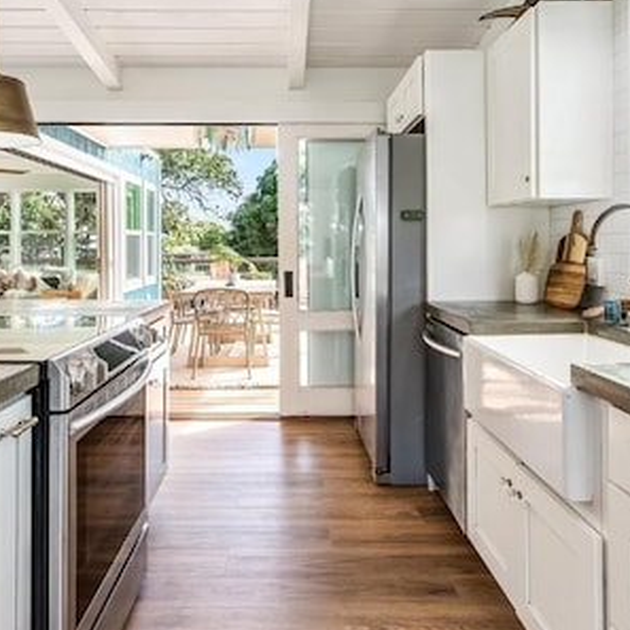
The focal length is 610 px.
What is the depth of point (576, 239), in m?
2.637
